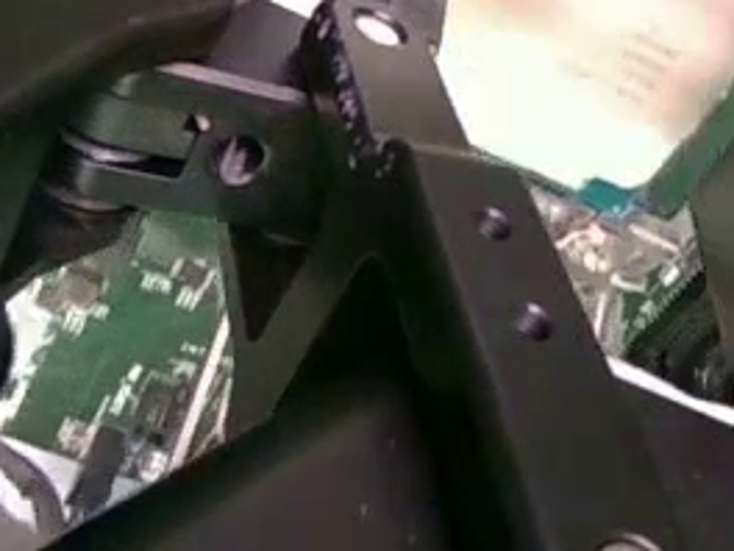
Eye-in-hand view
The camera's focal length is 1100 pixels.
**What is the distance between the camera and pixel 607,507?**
approx. 7 cm

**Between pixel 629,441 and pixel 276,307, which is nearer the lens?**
pixel 629,441

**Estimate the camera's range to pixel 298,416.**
approx. 8 cm

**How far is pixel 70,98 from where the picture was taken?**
approx. 9 cm

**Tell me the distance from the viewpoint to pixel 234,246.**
approx. 11 cm

